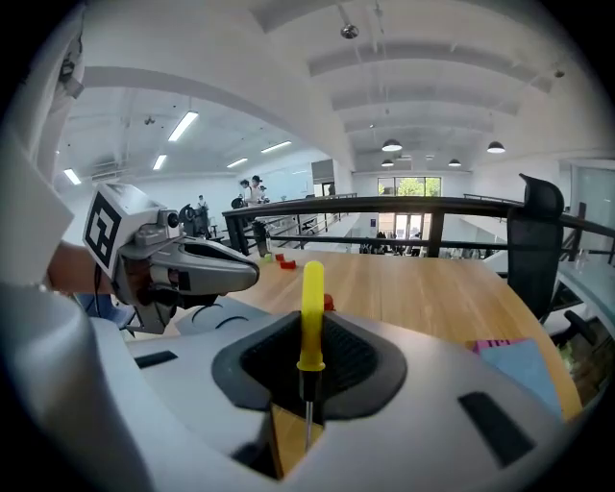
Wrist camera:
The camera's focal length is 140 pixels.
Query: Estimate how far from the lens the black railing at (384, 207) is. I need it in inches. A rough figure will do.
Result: 26
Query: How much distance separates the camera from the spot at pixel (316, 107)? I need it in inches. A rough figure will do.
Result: 99
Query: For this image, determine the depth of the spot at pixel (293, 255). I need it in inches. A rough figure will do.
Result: 30
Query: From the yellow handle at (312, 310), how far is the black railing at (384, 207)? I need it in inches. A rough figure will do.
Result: 28
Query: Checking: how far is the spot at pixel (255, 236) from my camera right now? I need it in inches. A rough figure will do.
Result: 29
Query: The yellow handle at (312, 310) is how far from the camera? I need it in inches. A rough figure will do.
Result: 4
